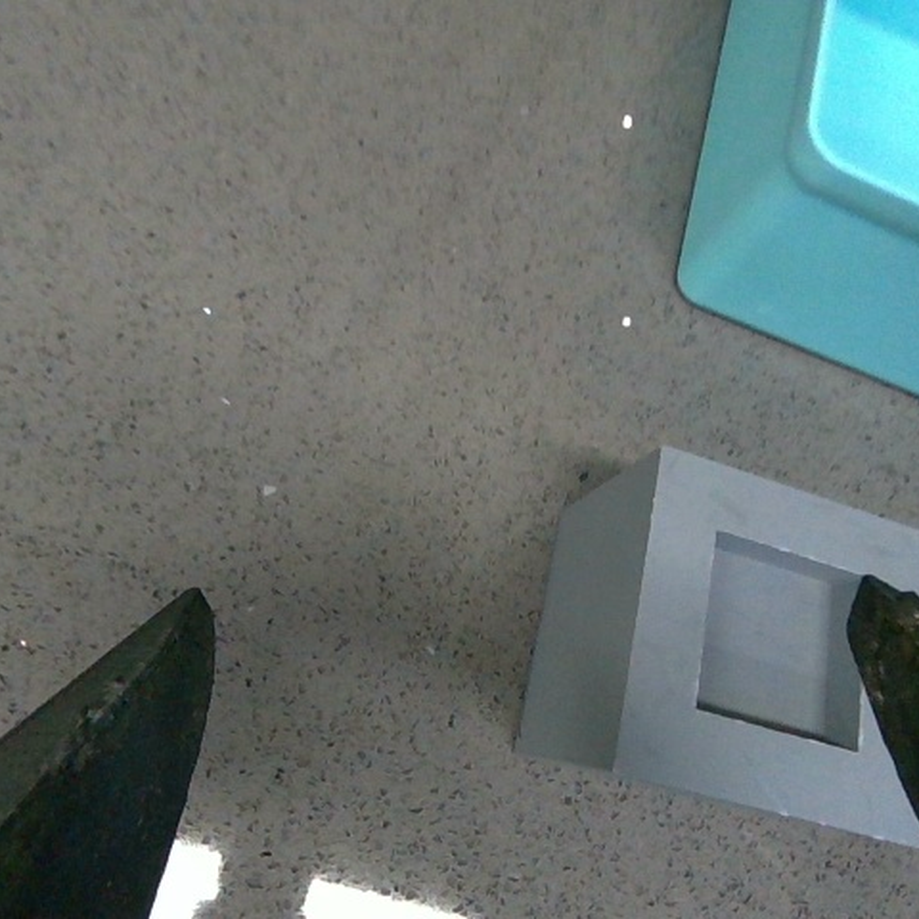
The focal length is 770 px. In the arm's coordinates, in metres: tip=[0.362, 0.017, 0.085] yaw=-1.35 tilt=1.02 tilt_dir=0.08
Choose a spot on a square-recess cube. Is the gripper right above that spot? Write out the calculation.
Square-recess cube: at (695, 669)
Spot straight below the gripper: (352, 759)
Error right in the picture ≈ 0.075 m
Error up in the picture ≈ 0.016 m
Picture right, in the arm's axes = (cos(yaw), sin(yaw)) = (cos(-1.35), sin(-1.35)) = (0.219, -0.976)
Picture up, in the arm's axes = (-sin(yaw), cos(yaw)) = (0.976, 0.219)
Move = error right × picture right + error up × picture up = 0.075 × (0.219, -0.976) + 0.016 × (0.976, 0.219) = (0.032, -0.070) m
Goal = tip + move = (0.362, 0.017) + (0.032, -0.070) = (0.394, -0.053) m
Distance to move = √(0.032² + (-0.070)²) = 0.077 m
Lined up (within 0.02 m)? 0.077 ≥ 0.02, so no
